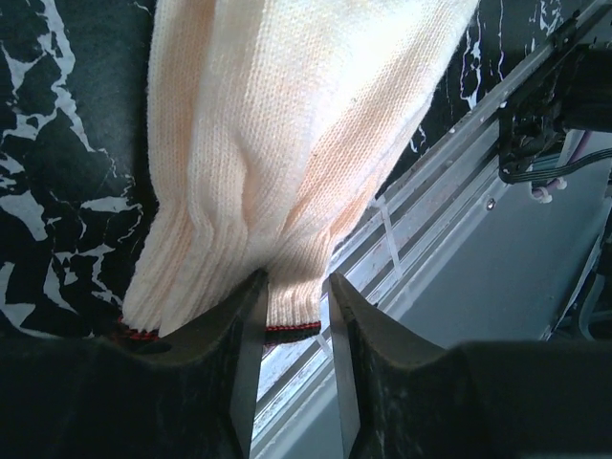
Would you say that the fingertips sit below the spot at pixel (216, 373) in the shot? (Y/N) N.
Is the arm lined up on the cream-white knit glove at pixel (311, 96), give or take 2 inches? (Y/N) N
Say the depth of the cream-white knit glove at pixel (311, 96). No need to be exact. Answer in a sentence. From the lens, the cream-white knit glove at pixel (311, 96) is about 4 inches away.
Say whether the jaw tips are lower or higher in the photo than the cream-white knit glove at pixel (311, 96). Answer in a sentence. In the photo, the jaw tips appear lower than the cream-white knit glove at pixel (311, 96).
